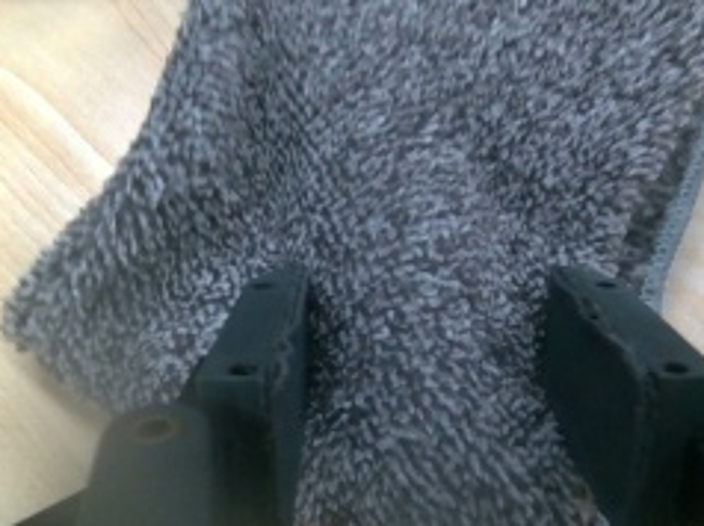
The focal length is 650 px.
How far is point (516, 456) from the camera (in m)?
0.083
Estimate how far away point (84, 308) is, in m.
0.098
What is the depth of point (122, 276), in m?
0.098
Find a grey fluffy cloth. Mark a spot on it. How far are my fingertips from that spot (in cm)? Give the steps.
Where the fingertips would meet: pixel (423, 317), depth ~ 11.2 cm
Grey fluffy cloth: pixel (439, 101), depth ~ 11.2 cm
Forward = object depth - fingertip depth = 11.2 - 11.2 = 0.0 cm
Right of the fingertips ~ 0.3 cm
Down from the fingertips ~ -3.8 cm
Total distance = sqrt(forward**2 + right**2 + down**2) = sqrt(0.0**2 + 0.3**2 + (-3.8)**2) = 3.8 cm
